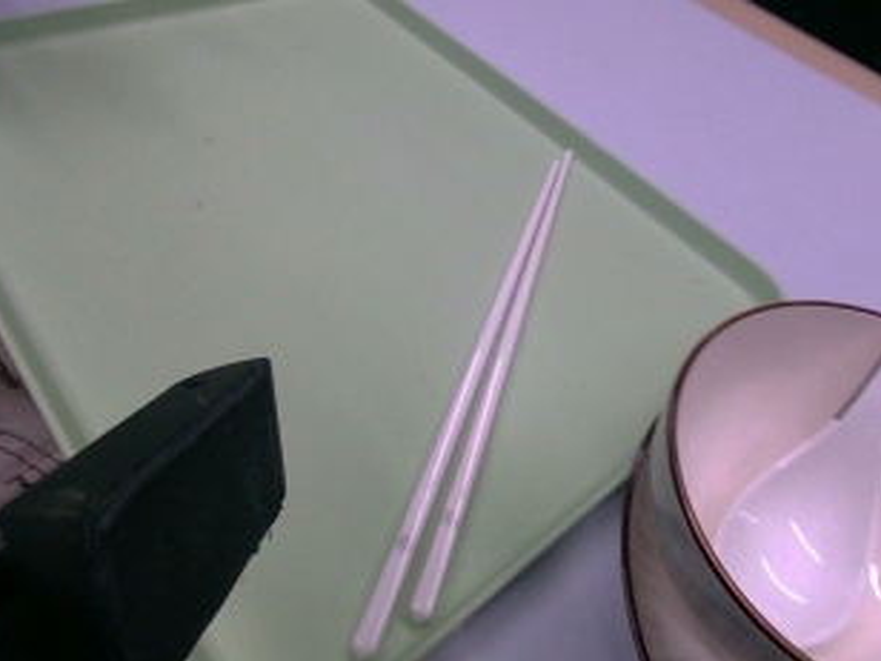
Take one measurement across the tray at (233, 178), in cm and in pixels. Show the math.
Physical size ≈ 26.5 cm
Opposite edges: (50, 418), (572, 132)
Size in the image = √((572 − 50)² + (418 − 132)²) = 595 px
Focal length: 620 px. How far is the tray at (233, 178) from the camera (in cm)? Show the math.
Depth = focal length × physical size ÷ size in the image = 620 × 26.5 ÷ 595 = 27.6 cm
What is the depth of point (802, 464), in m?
0.191
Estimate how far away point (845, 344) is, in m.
0.195
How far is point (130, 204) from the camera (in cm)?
26.7
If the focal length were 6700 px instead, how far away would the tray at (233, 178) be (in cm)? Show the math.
Depth = focal length × physical size ÷ size in the image = 6700 × 26.5 ÷ 595 = 298.4 cm
